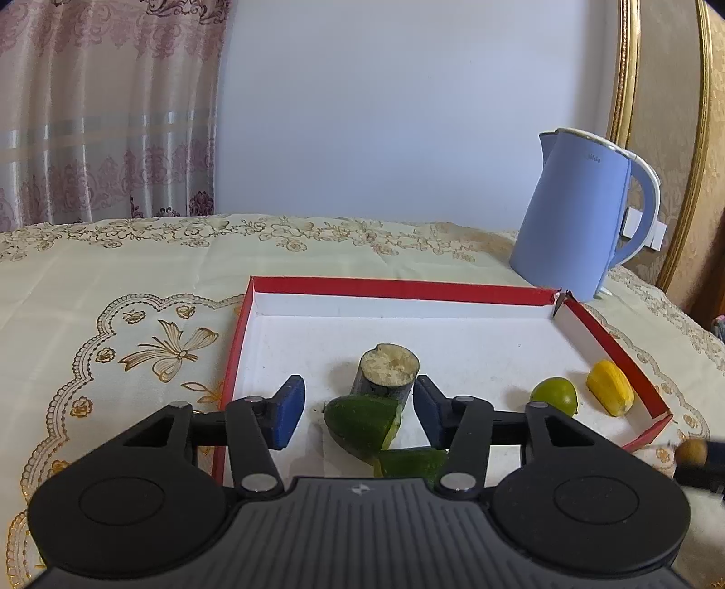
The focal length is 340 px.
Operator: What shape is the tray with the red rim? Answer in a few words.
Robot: A shallow rectangle.
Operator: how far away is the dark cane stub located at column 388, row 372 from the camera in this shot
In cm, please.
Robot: Approx. 19.0cm
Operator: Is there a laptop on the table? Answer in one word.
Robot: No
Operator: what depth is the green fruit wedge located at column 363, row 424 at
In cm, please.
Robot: Approx. 16.2cm
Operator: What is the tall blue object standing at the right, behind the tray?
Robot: It is a blue jug or kettle with a handle.
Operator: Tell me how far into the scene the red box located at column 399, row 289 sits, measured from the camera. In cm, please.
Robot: Approx. 28.9cm
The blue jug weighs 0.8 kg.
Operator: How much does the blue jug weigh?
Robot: The blue jug weighs 0.8 kg.
